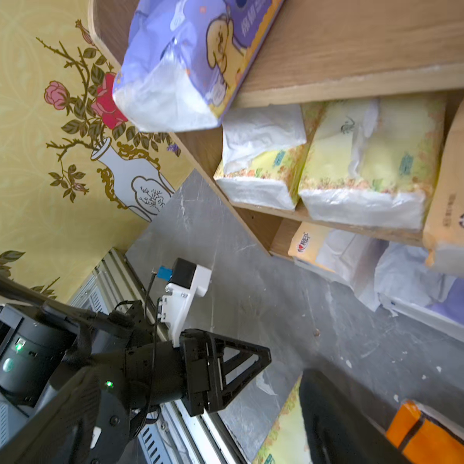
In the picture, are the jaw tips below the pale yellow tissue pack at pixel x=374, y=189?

Yes.

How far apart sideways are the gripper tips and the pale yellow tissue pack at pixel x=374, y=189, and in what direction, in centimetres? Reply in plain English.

Lining my fingers up with the pale yellow tissue pack at pixel x=374, y=189 takes a sideways move of 13.6 cm right.

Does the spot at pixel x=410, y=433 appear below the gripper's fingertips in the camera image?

Yes.

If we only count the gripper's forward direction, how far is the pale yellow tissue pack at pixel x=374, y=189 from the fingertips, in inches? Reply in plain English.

The forward offset of the pale yellow tissue pack at pixel x=374, y=189 from the gripper's fingertips along the tool axis is 5.2 in.

